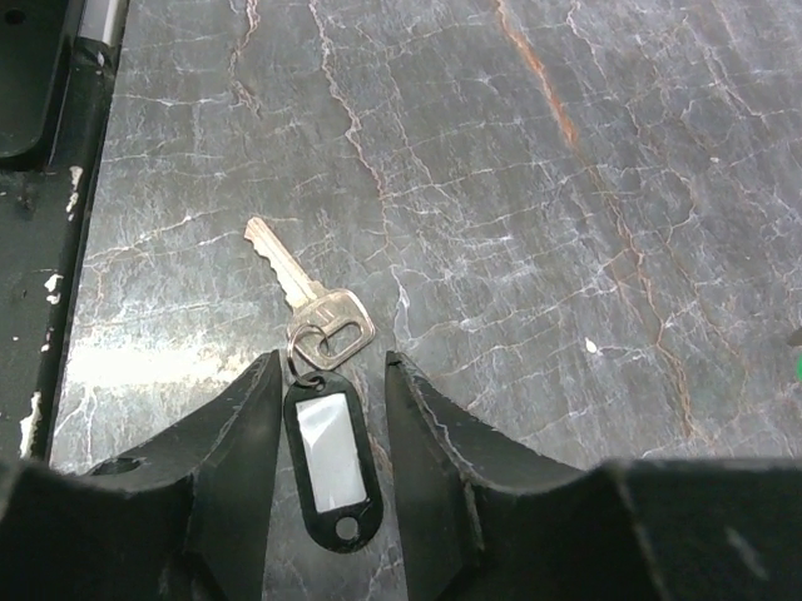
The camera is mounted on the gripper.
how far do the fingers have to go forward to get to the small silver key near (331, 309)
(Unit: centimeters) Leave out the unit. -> 2.1
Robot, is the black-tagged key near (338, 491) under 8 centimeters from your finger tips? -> yep
